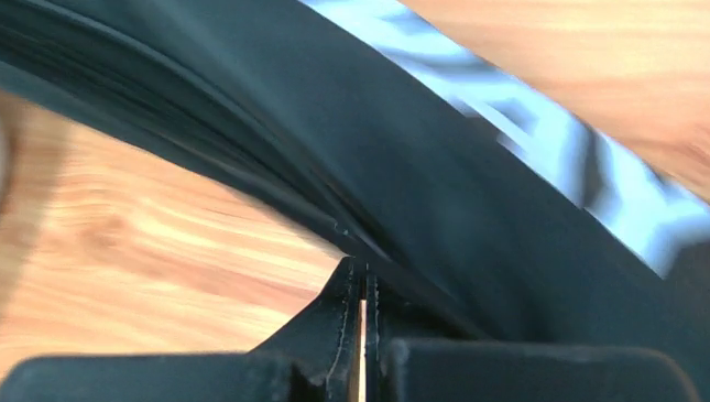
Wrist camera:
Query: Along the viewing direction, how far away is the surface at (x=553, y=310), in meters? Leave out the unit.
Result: 0.162
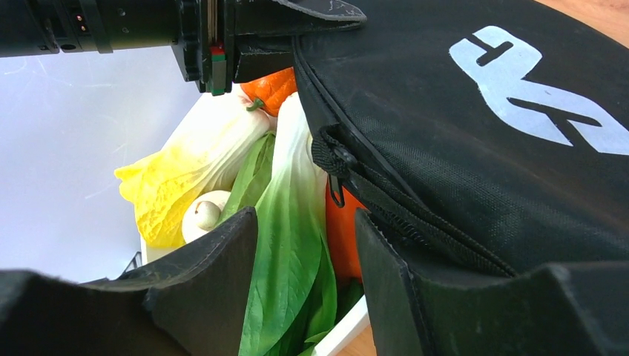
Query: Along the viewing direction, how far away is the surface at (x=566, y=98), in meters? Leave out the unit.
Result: 0.167
